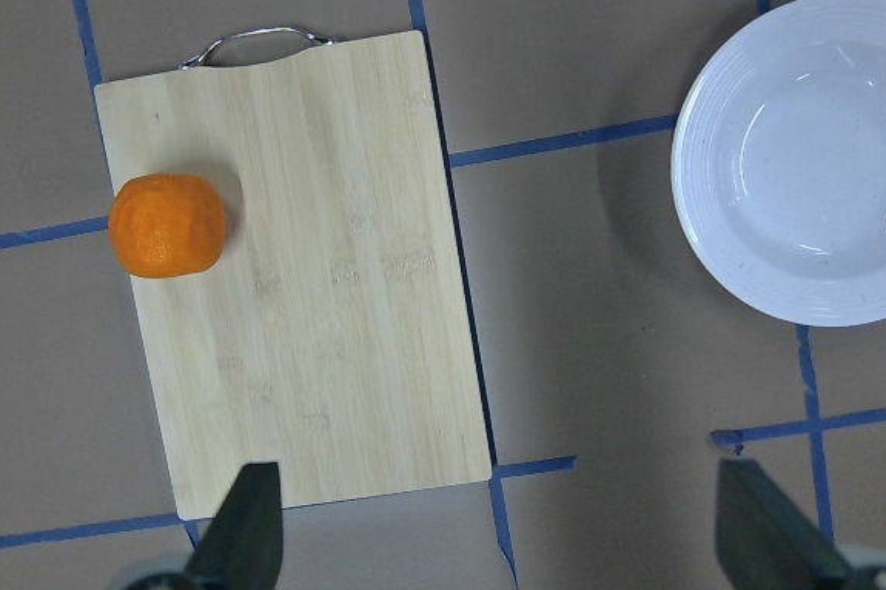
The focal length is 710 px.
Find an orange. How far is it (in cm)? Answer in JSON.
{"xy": [167, 228], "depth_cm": 45.0}
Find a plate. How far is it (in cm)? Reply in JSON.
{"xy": [800, 139], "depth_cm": 50.1}
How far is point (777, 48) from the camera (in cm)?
47.6
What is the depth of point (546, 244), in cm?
52.3
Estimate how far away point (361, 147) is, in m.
0.512
